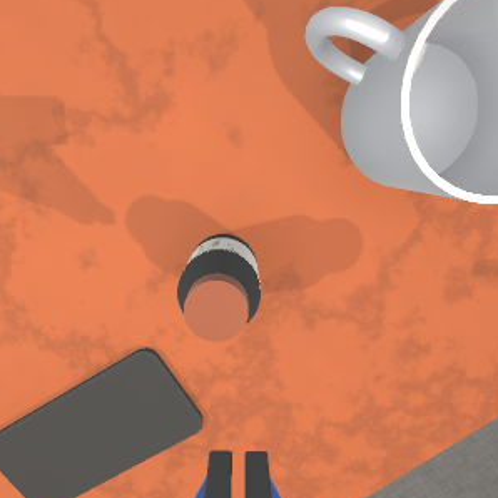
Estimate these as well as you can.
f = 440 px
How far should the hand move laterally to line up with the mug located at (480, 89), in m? From here, 0.134 metres to the right.
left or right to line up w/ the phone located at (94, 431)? My answer: left.
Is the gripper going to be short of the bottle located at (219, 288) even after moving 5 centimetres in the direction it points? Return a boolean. true
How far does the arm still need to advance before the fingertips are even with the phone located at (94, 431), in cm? 15.9 centimetres or so.
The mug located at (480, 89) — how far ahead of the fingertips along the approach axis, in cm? Looks like 15.8 centimetres.
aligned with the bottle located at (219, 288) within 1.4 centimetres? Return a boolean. false
